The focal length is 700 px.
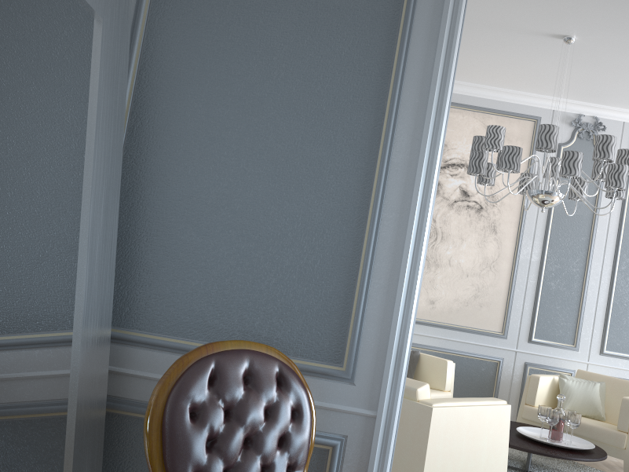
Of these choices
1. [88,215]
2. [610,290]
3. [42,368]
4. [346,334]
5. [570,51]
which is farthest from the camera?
[610,290]

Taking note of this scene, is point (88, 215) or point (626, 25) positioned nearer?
point (88, 215)

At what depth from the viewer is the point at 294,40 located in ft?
6.79

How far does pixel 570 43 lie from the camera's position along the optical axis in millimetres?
4336

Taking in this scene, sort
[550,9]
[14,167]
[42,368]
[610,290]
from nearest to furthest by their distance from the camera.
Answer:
[14,167]
[42,368]
[550,9]
[610,290]

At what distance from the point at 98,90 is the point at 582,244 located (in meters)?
4.75

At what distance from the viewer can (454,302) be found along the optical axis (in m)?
5.63

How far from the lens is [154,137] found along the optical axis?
2.07m

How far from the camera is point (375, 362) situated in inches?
79.5

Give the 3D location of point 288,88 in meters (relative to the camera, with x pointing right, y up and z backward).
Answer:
(-0.08, 0.44, -2.06)

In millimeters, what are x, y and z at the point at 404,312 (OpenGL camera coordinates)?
(265, -226, -2036)

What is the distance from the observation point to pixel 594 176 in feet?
14.6

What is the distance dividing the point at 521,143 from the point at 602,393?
206 centimetres

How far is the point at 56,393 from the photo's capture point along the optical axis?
1622mm

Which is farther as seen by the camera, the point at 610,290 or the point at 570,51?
the point at 610,290

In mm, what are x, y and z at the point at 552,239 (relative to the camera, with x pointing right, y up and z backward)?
(1945, -32, -5639)

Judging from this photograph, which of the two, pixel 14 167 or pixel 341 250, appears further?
pixel 341 250

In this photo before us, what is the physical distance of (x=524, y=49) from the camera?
4.69 m

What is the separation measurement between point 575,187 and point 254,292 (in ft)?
10.5

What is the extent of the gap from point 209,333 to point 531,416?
3.53 m

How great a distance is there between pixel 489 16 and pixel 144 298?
3103mm

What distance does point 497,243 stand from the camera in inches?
222

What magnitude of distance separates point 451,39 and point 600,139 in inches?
85.6
